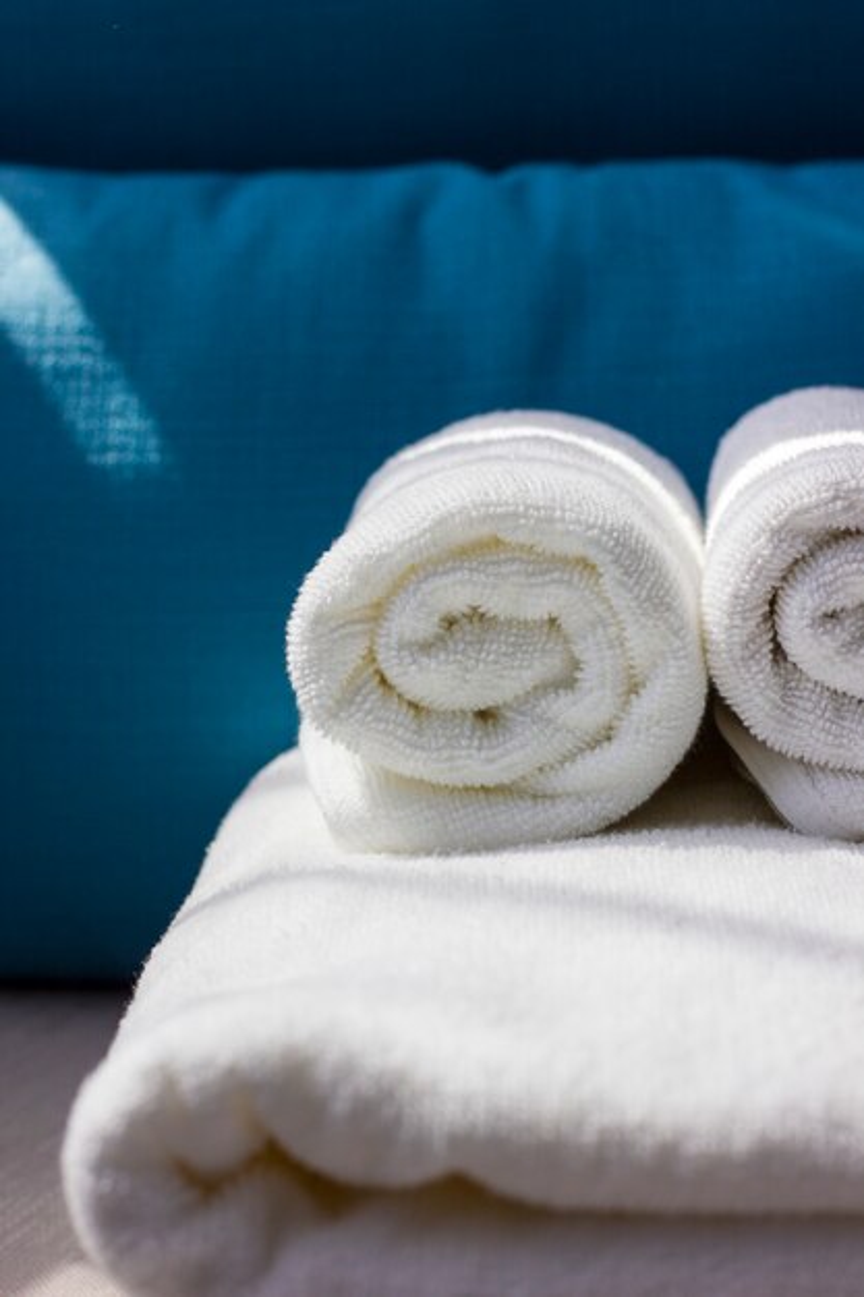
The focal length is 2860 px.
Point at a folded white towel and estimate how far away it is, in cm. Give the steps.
Position in the image: (500, 637)
Opposite edges: (359, 848), (637, 442)
Size in pixels = √((637 − 359)² + (848 − 442)²) = 492 px
Physical size ≈ 11.0 cm
Depth = focal length × physical size / size in pixels = 2860 × 11.0 / 492 = 63.9 cm
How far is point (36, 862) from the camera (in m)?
0.801
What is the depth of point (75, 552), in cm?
78.8
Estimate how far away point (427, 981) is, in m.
0.551
